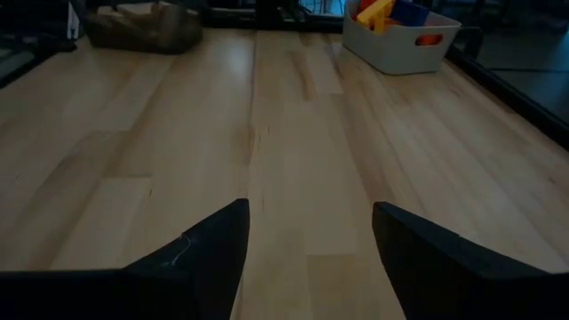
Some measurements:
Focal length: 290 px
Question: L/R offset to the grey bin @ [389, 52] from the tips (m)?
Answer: right by 0.159

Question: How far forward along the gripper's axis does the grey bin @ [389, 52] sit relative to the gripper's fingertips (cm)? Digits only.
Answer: 41.4

